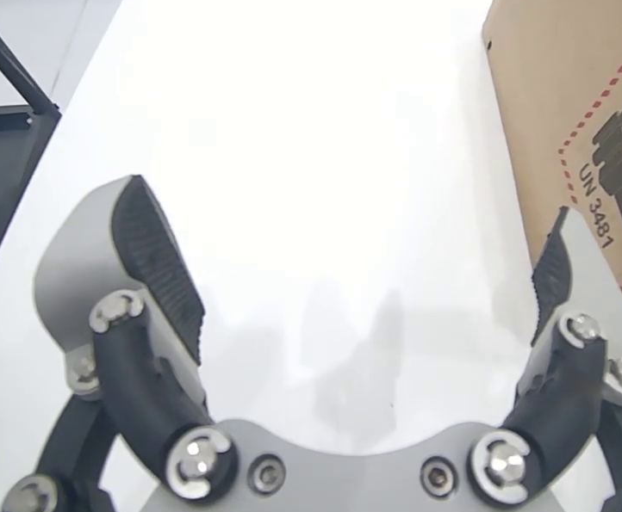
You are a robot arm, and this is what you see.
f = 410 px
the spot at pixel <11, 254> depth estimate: 29.2 cm
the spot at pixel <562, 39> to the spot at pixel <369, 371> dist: 22.8 cm
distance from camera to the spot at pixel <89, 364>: 8.8 cm
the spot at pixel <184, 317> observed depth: 11.2 cm
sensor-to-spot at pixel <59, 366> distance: 26.6 cm
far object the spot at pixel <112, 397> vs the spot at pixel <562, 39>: the spot at pixel <562, 39>
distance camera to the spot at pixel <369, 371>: 25.5 cm
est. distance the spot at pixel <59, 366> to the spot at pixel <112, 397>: 22.6 cm
